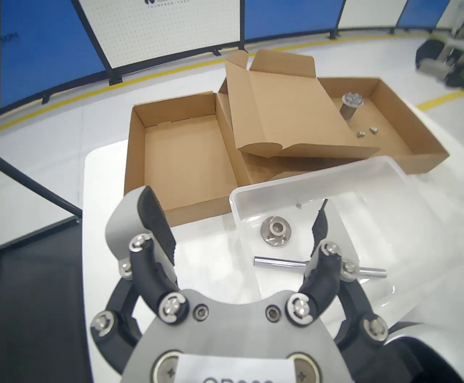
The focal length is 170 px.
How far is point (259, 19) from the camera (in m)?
1.704
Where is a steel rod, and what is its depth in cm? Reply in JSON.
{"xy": [285, 263], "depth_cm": 28.9}
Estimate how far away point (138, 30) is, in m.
1.438
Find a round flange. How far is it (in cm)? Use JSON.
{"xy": [276, 230], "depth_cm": 32.4}
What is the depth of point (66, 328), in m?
0.407
